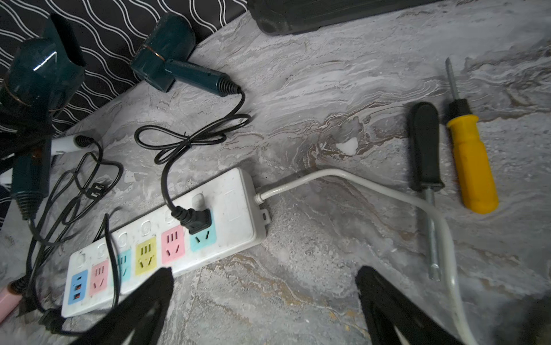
* **axial distance tip to the power strip (cm):** 10.7
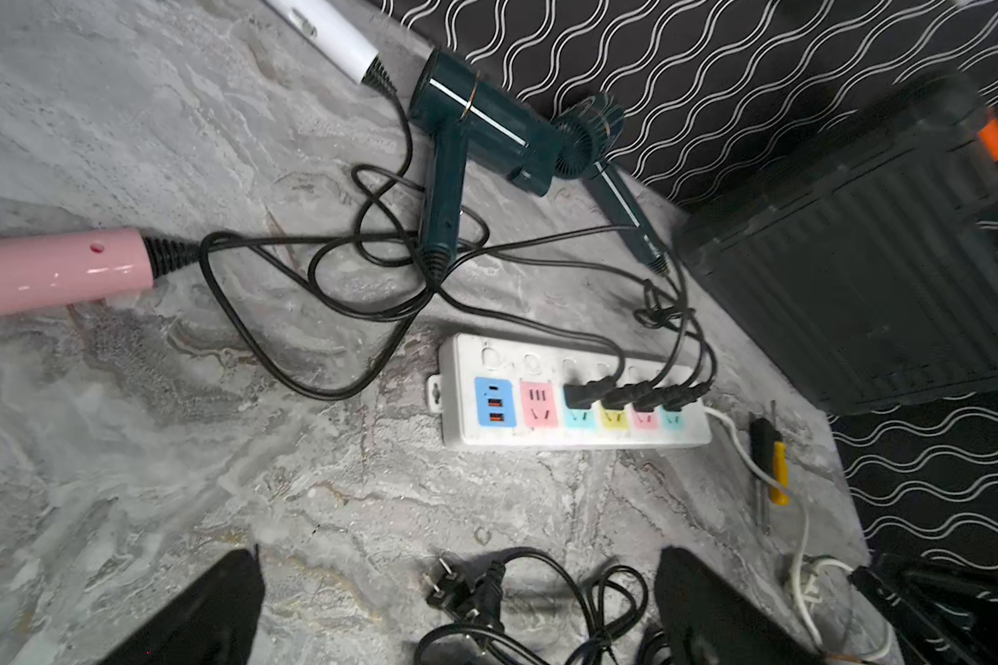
* **axial distance tip to the white power strip (cm):** 19.6
